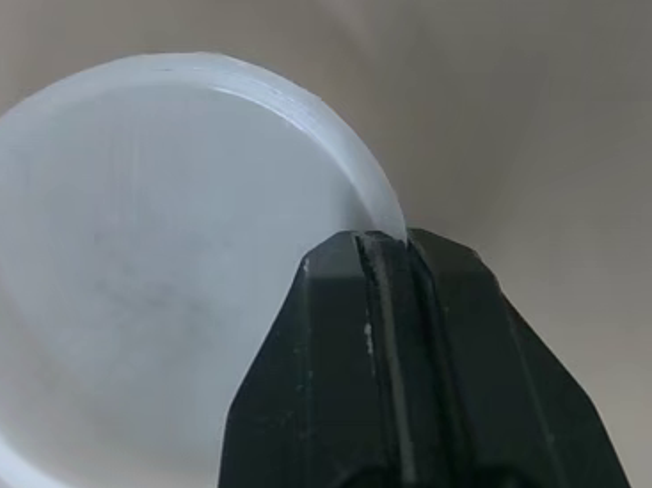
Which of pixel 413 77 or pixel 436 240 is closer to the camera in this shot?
pixel 436 240

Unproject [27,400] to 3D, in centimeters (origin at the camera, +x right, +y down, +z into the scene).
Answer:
(-4.3, 2.3, 10.2)

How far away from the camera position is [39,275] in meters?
0.10

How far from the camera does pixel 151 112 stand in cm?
9.8

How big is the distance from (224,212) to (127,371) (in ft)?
0.09

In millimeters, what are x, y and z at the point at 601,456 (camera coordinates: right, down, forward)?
(24, 18, 61)

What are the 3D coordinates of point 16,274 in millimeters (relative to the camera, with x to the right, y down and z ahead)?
(-45, 4, 101)

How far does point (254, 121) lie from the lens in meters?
0.10

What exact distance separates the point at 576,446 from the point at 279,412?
0.03 metres

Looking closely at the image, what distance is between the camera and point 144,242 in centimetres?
10.2

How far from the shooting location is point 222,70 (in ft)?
0.32

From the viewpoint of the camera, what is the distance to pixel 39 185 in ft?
0.32

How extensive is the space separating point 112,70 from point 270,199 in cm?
2.9

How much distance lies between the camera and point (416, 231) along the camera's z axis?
8.3 cm

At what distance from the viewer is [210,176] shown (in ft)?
0.33

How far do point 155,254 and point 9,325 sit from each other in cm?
2.3

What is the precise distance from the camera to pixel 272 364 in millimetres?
68

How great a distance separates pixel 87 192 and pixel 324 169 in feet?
0.11

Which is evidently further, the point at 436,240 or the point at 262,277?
the point at 262,277

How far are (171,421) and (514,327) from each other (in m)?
0.06
